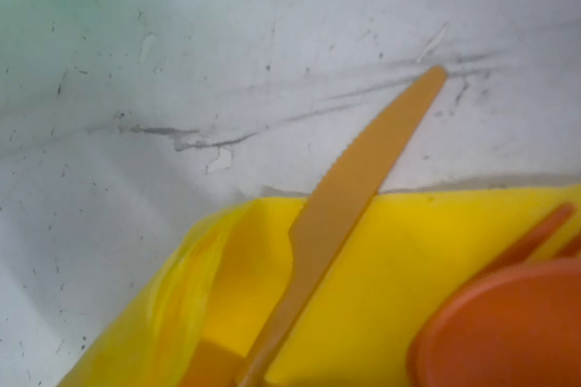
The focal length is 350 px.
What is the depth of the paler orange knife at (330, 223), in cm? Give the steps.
Actual span ~ 1.4 cm
Endpoints: (303, 206), (349, 235)
Span in the image = sqrt((349 - 303)**2 + (235 - 206)**2) = 54 px
Distance from the camera = focal length * actual span / span in the image = 350 * 1.4 / 54 = 9.1 cm
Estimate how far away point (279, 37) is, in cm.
10.5
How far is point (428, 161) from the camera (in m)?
0.085
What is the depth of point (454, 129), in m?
0.083
